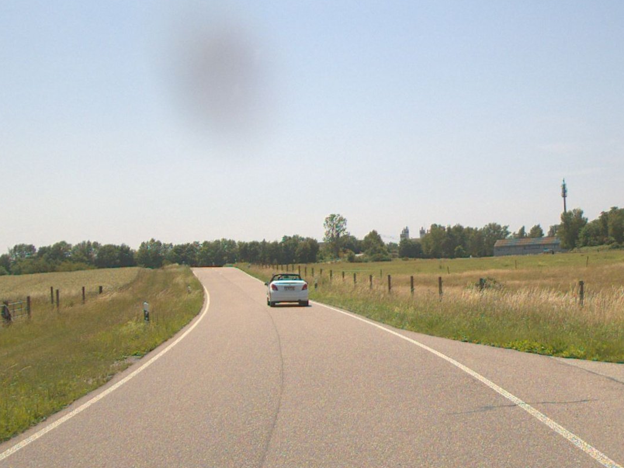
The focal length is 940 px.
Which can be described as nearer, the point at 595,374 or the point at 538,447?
the point at 538,447

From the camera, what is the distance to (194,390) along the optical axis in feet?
44.5

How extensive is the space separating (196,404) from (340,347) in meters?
7.52

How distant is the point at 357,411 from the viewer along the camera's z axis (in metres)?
10.4

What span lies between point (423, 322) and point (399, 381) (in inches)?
449

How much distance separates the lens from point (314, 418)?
9935mm

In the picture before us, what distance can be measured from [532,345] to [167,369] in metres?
6.95

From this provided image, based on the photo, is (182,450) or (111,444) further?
(111,444)

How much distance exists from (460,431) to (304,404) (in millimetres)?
2738

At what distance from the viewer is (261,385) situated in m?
13.3

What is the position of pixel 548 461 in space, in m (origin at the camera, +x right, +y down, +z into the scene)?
(1.87, 1.73, 7.33)

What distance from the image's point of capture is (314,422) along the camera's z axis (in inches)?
380

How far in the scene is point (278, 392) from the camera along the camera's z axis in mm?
12326

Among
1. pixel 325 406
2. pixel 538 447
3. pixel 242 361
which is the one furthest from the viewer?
pixel 242 361

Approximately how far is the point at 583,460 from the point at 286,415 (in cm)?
376

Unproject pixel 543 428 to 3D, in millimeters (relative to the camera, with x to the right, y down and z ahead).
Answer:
(2226, 1786, 8887)

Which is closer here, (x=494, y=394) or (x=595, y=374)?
(x=494, y=394)

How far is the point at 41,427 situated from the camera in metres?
11.2

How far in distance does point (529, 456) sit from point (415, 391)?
4.45 m

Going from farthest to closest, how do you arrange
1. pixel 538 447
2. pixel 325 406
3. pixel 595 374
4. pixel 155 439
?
pixel 595 374 > pixel 325 406 > pixel 155 439 > pixel 538 447

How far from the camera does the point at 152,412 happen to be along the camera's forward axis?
11670 mm

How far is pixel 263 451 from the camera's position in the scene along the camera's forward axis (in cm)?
814

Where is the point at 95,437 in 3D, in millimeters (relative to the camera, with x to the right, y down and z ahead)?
(-2249, 2027, 9997)
